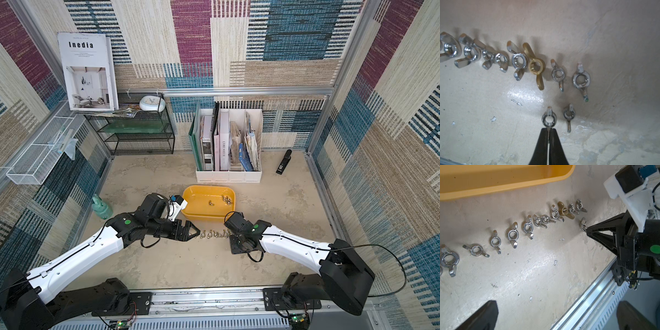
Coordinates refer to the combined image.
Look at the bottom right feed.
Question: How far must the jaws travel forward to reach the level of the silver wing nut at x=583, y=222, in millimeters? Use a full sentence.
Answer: The axial distance from the jaws to the silver wing nut at x=583, y=222 is 238 millimeters.

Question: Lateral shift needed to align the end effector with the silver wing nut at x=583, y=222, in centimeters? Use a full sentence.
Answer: Relative to the jaws, the side-to-side position of the silver wing nut at x=583, y=222 is 6.2 centimeters right.

